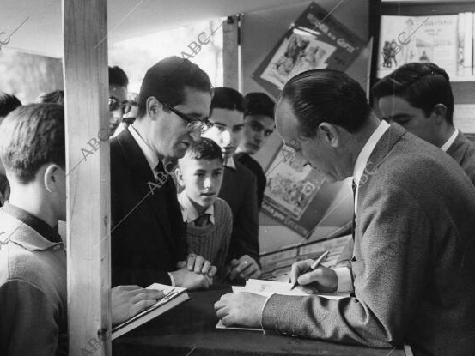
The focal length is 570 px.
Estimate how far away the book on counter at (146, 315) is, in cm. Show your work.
Endpoints: (111, 332), (187, 290)
Physical size ≈ 22.3 cm
Apparent size = √((187 - 111)² + (332 - 290)²) = 87 px
Distance = focal length · physical size / apparent size = 570 · 22.3 / 87 = 146.1 cm
